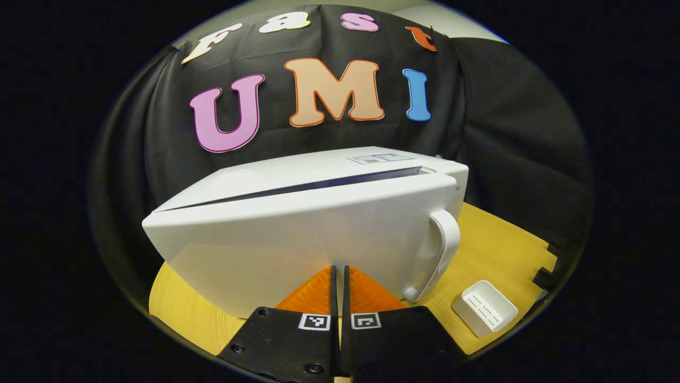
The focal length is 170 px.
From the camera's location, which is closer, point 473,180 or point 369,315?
point 369,315

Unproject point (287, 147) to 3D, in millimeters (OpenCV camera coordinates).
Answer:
(-174, -178, 533)

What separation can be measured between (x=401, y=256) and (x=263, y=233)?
13.4cm

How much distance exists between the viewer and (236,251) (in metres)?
0.108

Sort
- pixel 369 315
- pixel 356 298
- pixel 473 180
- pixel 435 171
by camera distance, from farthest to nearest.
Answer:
pixel 473 180
pixel 435 171
pixel 356 298
pixel 369 315

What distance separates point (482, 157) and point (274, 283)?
3.357 feet

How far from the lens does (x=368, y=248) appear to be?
0.451ft

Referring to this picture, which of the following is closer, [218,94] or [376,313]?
[376,313]

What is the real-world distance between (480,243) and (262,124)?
0.776 meters

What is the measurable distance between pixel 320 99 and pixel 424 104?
1.525 ft

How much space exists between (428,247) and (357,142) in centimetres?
51.4

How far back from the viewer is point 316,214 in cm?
11.2

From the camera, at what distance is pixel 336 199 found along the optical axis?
115 millimetres

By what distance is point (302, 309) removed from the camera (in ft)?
0.248

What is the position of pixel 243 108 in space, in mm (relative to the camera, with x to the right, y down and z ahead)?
(-323, -328, 434)

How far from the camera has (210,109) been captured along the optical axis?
39.4 centimetres

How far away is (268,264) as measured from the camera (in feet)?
0.390

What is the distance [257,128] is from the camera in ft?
1.577

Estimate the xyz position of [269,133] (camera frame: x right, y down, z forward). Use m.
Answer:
(-0.232, -0.228, 0.498)

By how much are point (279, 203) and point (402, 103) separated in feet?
2.262

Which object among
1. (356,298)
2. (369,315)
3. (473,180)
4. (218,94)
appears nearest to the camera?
(369,315)

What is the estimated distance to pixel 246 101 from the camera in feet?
1.399

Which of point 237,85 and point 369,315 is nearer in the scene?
point 369,315
